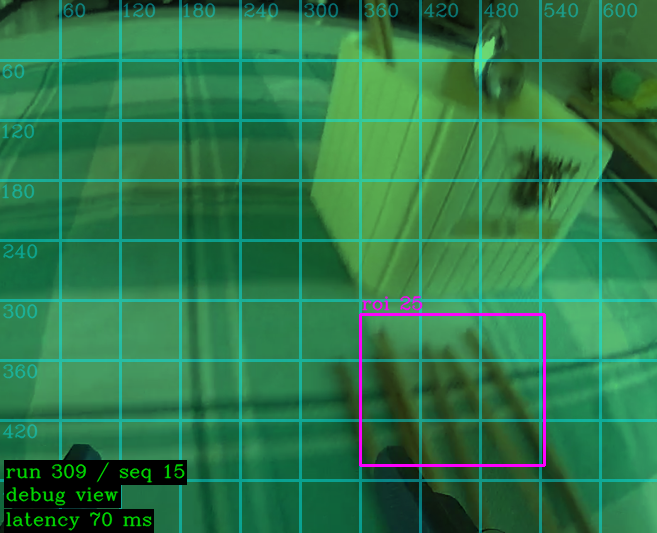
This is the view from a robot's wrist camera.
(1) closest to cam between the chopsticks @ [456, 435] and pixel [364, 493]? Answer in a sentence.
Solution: Of the chopsticks @ [456, 435] and pixel [364, 493], nearest the camera position is pixel [364, 493].
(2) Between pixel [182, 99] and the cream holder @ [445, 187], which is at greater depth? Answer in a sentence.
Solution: From the camera's viewpoint, the farther of pixel [182, 99] and the cream holder @ [445, 187] is pixel [182, 99].
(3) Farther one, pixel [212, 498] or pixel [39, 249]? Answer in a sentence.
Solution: From the camera's viewpoint, the farther of pixel [212, 498] and pixel [39, 249] is pixel [39, 249].
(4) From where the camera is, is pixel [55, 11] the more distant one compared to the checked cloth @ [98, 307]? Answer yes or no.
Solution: Yes.
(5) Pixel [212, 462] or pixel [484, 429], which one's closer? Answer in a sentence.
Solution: From the camera's viewpoint, the closer of pixel [484, 429] and pixel [212, 462] is pixel [212, 462].
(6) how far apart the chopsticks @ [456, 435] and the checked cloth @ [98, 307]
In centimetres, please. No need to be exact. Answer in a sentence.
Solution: The segment joining the chopsticks @ [456, 435] and the checked cloth @ [98, 307] has a length of 20 cm.
